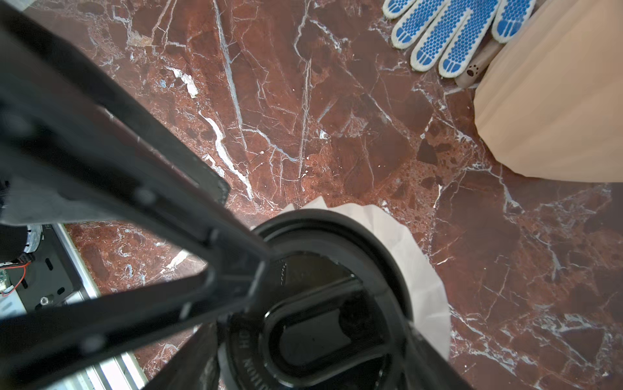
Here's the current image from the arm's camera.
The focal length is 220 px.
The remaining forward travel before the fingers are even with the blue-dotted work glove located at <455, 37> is 25.4 centimetres.
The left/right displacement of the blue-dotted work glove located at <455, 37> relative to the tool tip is 18.0 centimetres right.
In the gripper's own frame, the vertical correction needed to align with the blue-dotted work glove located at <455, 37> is 12.9 centimetres up.
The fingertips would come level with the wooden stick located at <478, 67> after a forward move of 23.2 centimetres.
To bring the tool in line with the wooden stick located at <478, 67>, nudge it right.
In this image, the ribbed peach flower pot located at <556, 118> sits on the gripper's right.
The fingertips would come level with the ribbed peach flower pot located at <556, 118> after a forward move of 11.2 centimetres.
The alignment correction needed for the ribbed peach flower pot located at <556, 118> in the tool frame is 19.0 centimetres right and 6.3 centimetres up.
